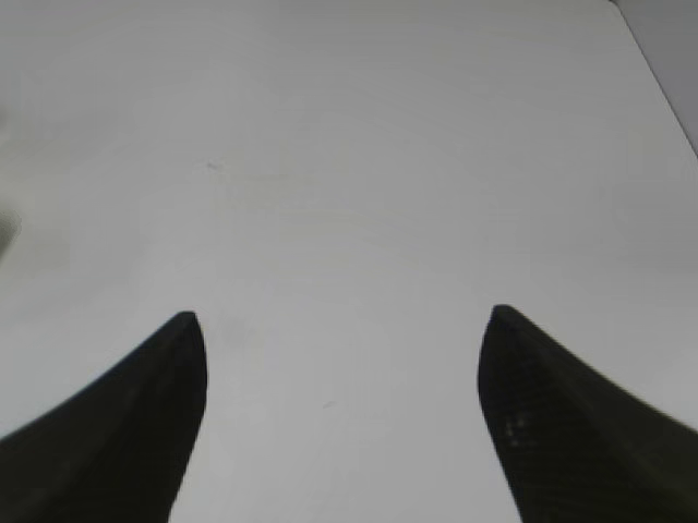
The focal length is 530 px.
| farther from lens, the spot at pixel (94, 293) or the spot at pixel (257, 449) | the spot at pixel (94, 293) |
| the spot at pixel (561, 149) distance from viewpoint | 44.5 centimetres |
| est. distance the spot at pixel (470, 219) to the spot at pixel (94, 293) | 27.1 centimetres |
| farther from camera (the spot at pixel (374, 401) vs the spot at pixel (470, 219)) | the spot at pixel (470, 219) |
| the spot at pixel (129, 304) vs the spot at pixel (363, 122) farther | the spot at pixel (363, 122) |
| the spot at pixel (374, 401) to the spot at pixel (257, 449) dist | 7.2 centimetres |
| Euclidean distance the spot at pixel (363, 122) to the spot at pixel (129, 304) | 24.2 centimetres |
